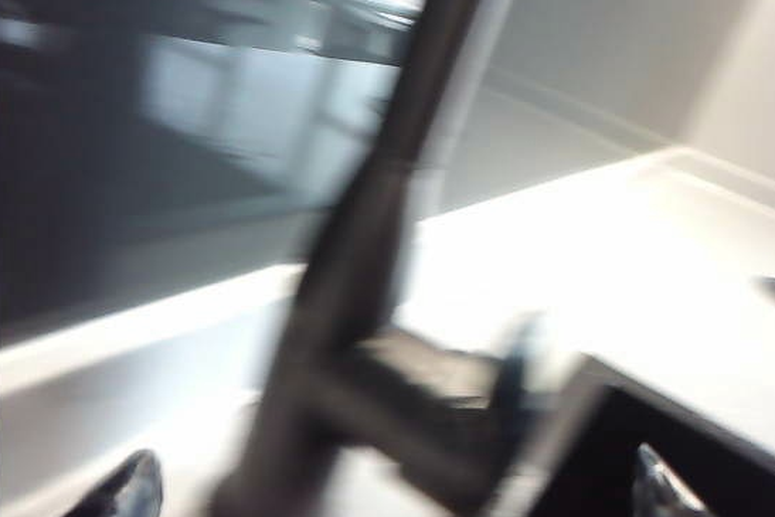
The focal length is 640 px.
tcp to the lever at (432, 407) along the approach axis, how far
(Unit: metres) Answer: approx. 0.066m
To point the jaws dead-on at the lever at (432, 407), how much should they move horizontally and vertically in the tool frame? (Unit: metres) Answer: right by 0.002m, down by 0.054m
